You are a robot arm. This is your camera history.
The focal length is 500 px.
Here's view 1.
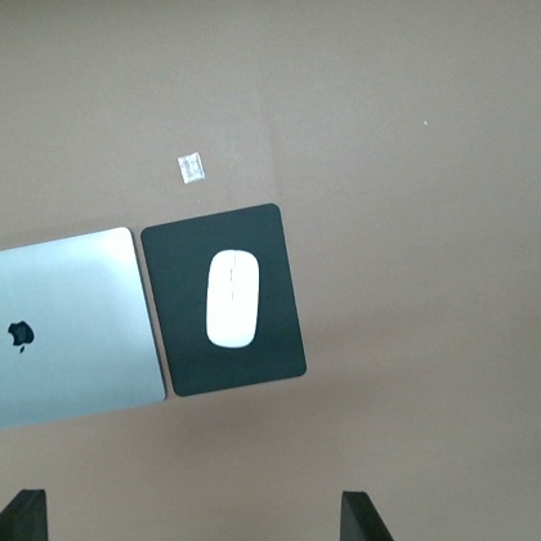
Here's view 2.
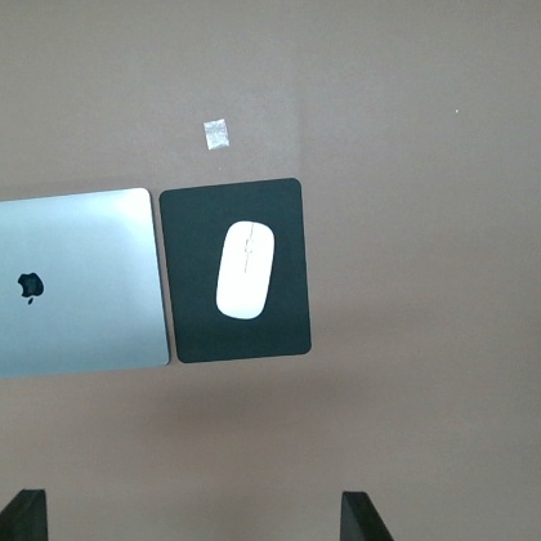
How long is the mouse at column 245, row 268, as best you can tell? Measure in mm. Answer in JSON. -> {"value_mm": 115}
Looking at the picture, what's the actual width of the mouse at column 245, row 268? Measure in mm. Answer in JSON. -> {"value_mm": 59}
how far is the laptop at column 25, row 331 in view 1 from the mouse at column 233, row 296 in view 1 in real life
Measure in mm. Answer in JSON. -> {"value_mm": 253}
